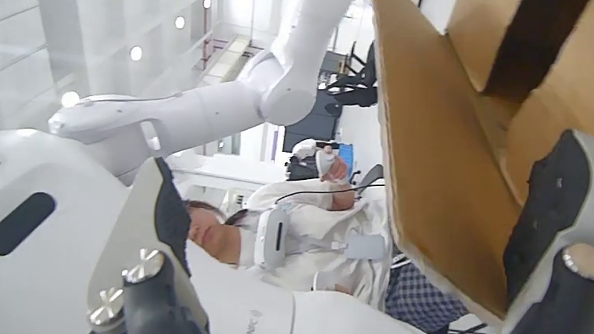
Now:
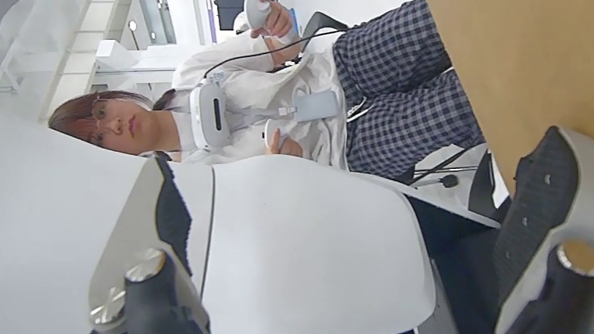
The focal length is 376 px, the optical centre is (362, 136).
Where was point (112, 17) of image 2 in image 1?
hidden
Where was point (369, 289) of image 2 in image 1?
out of view
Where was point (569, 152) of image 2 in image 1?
on the gripper
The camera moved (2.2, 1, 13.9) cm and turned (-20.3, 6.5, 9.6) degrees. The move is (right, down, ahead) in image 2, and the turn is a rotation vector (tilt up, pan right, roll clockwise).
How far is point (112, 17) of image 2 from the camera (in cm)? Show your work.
Same point in image 1: hidden, so can't triangulate
Depth by eye ≈ 553.7 cm
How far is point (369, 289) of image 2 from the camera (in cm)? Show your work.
Same point in image 1: out of view, so can't triangulate
Depth by eye ≈ 30.7 cm
